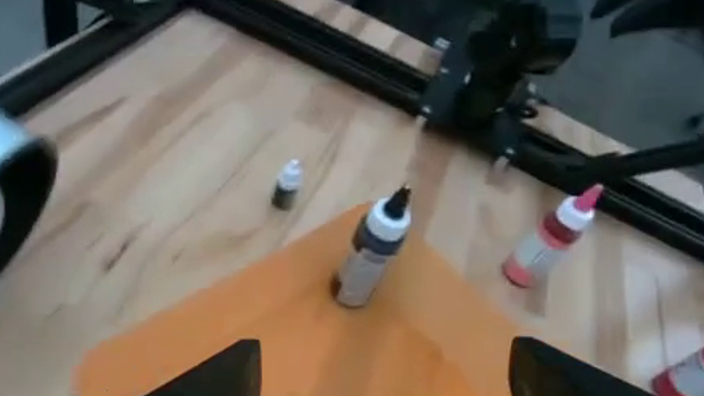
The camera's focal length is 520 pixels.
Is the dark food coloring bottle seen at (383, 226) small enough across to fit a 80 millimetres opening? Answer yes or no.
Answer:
Yes
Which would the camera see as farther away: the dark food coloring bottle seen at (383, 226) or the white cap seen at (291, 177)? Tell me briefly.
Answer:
The farther one is the white cap.
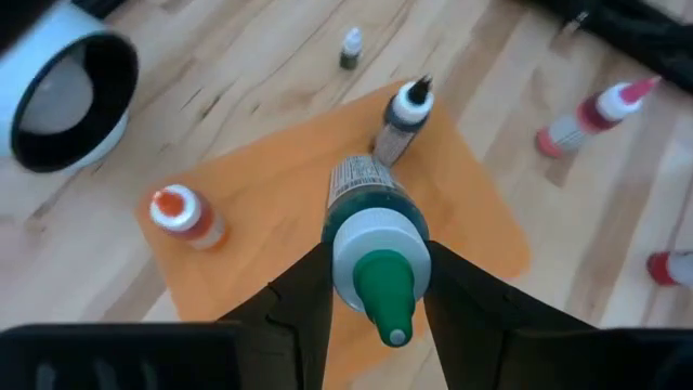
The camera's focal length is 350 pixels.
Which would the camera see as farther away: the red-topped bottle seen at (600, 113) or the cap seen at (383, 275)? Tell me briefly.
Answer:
The farther one is the red-topped bottle.
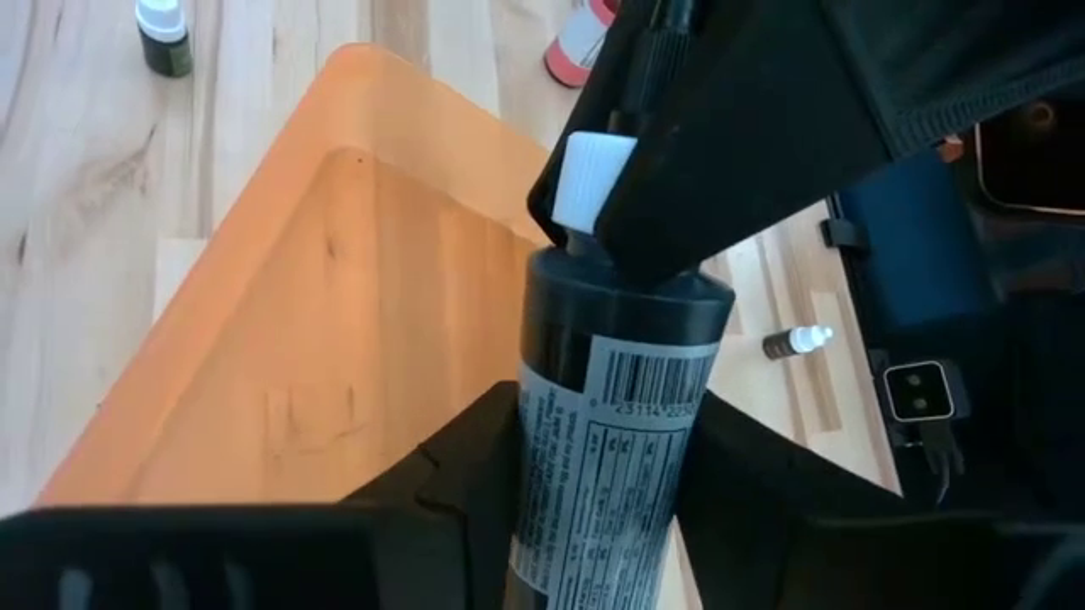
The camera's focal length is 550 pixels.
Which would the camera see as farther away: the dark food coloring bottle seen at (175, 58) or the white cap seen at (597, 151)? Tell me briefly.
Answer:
The farther one is the dark food coloring bottle.
